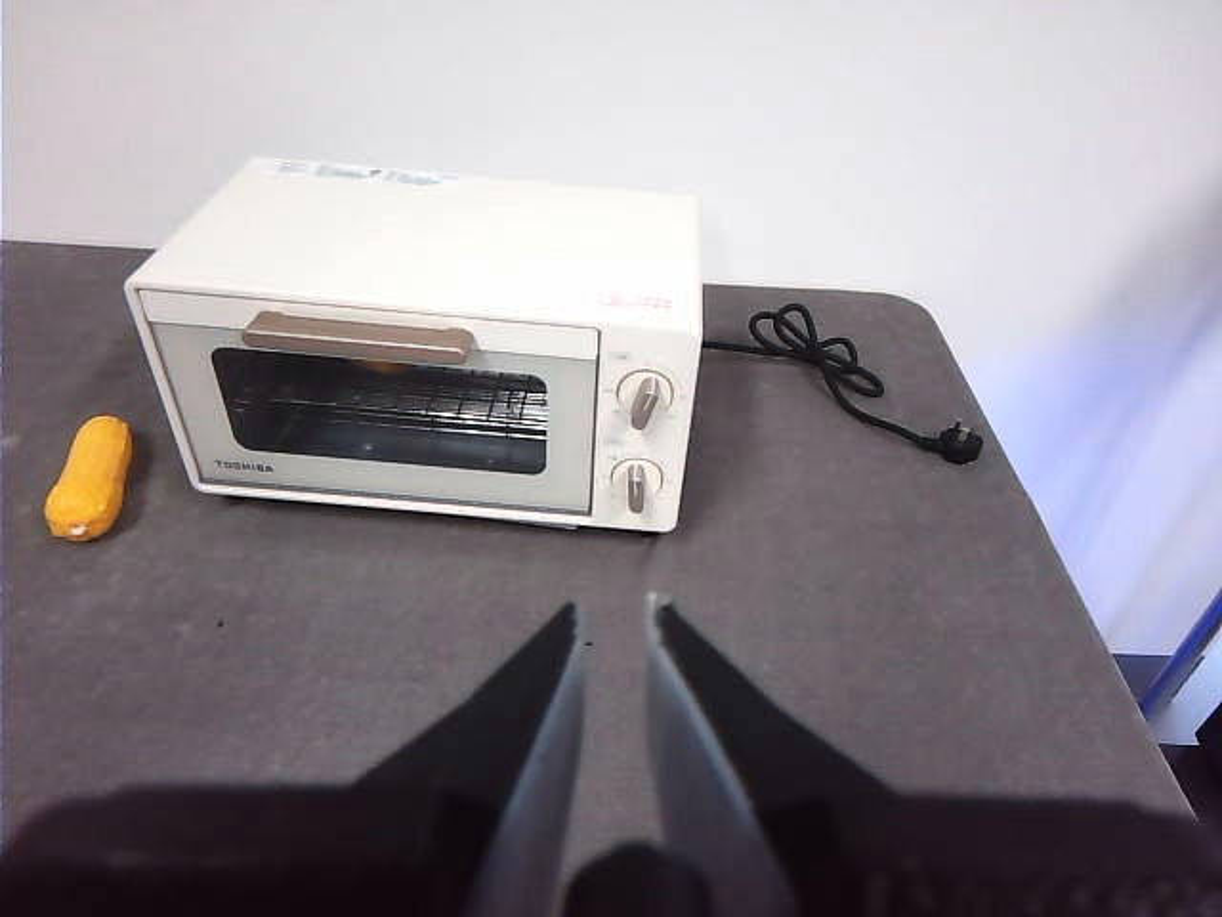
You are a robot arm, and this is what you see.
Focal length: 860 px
Distance of the yellow corn cob at (83, 507) relative to the cream-white boxy toaster oven at (392, 339), in cm? 27.1 cm
Find the true width of the cream-white boxy toaster oven. Measure in cm. 35.7 cm
